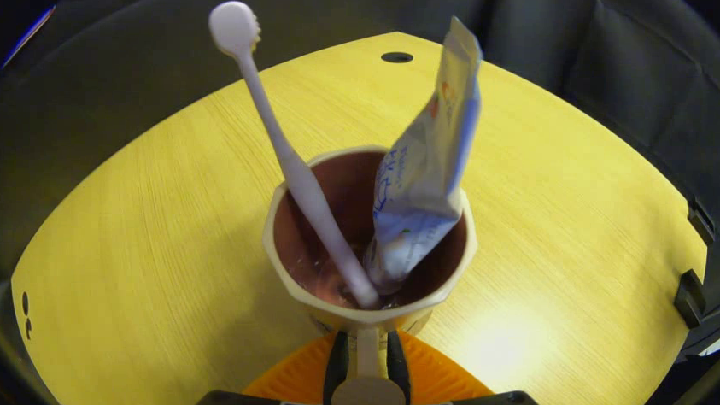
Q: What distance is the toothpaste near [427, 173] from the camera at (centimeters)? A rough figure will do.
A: 8 cm
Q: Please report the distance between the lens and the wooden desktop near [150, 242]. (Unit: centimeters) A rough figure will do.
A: 20 cm
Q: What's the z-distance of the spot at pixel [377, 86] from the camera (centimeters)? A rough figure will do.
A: 33 cm
